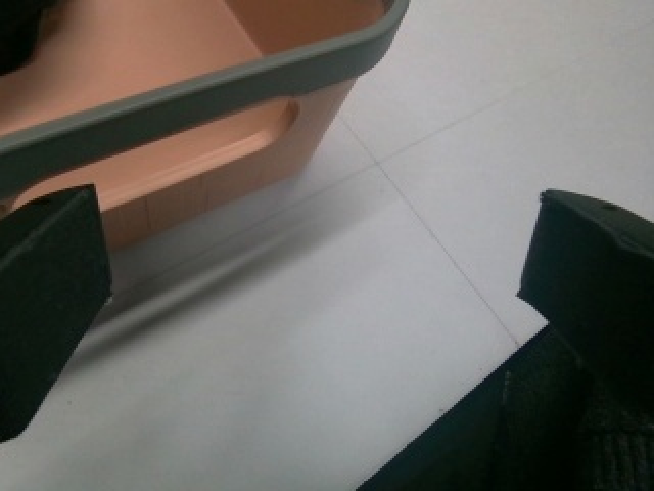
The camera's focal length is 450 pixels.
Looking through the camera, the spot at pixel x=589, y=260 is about 3.2 inches away.
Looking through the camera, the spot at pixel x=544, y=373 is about 7.9 inches away.
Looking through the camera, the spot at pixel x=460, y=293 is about 8.1 inches away.
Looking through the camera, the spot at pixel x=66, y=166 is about 3.8 inches away.
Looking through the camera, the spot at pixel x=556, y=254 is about 3.5 inches away.
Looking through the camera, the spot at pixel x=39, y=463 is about 5.3 inches away.
